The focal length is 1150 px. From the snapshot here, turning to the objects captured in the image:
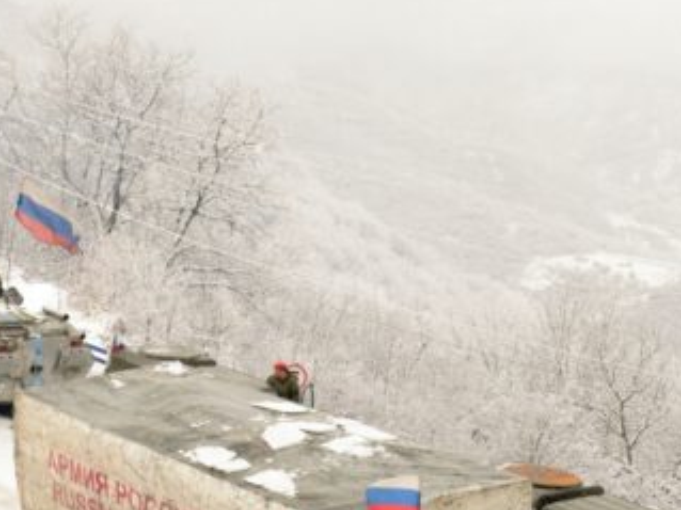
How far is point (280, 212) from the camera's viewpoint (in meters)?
48.3

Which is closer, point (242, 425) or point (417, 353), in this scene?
point (242, 425)

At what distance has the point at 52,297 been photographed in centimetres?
3026

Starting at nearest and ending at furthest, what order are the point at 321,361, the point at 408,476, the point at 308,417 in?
the point at 408,476 < the point at 308,417 < the point at 321,361

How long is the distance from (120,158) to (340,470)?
129 feet

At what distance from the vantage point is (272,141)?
46180 mm

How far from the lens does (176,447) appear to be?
413 inches

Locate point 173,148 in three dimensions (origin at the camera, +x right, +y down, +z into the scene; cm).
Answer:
(-684, -439, 4680)

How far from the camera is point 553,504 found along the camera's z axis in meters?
12.7

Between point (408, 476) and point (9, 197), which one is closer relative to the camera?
point (408, 476)

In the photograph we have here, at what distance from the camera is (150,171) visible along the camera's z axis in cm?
4604

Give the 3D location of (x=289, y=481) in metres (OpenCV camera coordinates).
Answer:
(-0.44, 1.90, 9.70)

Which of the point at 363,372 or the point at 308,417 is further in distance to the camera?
the point at 363,372

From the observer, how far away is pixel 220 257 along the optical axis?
45047mm

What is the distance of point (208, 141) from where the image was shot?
1785 inches

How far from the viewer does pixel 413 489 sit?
8.85 metres

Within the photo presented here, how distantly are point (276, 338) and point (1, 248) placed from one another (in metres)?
12.8

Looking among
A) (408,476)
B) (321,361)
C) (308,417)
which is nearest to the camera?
(408,476)

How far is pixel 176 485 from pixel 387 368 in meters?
44.4

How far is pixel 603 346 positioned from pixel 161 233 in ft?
56.7

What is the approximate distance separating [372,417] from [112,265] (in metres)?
11.1

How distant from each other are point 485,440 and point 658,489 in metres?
7.19

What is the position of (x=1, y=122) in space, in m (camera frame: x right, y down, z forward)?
(-17.19, -6.71, 56.90)
